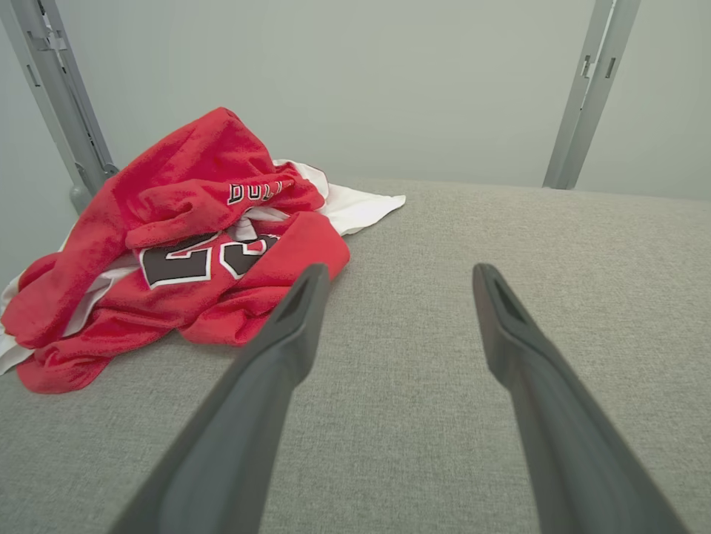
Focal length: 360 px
1. Tell me if the point at (478,502) is farther away than the point at (406,153). (yes/no)
no
2. I need to know: is the point at (688,320) over 0.5 metres from the camera? (yes/no)
no
3. Say the depth of the point at (304,102).
roughly 0.710 metres
4. Nearer to camera: the point at (244,96), or the point at (336,405)?
the point at (336,405)
5. Estimate the camera's range to the point at (705,508).
roughly 0.167 metres
